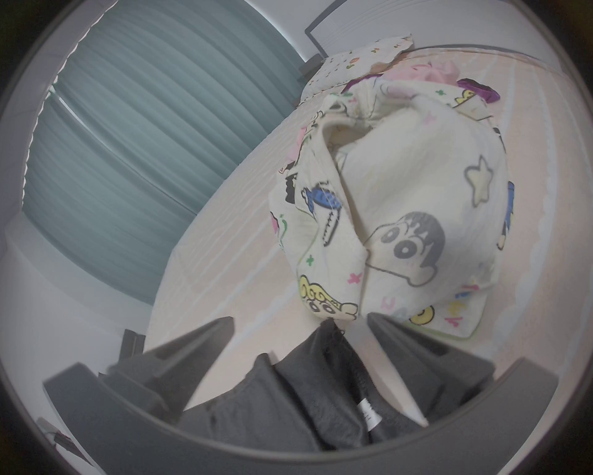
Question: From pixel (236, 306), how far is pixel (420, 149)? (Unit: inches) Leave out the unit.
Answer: 10.3

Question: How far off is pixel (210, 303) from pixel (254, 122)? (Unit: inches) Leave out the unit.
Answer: 55.3

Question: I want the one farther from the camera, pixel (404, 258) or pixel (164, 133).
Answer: pixel (164, 133)

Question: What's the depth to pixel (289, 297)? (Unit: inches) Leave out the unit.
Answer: 6.7

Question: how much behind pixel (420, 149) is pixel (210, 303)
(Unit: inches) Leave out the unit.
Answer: 8.6

